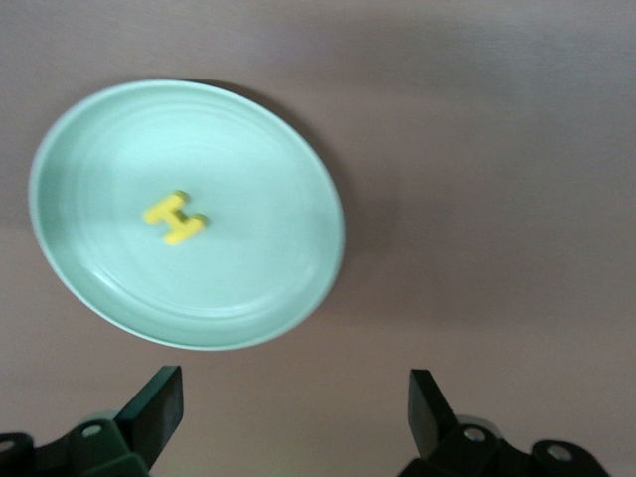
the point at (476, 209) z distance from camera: 11.1 in
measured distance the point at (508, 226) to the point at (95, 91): 11.6 in
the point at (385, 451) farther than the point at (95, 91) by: 7.7 in
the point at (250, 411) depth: 15.1 in
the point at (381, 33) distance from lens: 8.8 in
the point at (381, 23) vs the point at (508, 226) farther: the point at (508, 226)
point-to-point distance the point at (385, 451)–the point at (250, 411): 6.4 in
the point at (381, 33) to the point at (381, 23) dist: 0.2 in
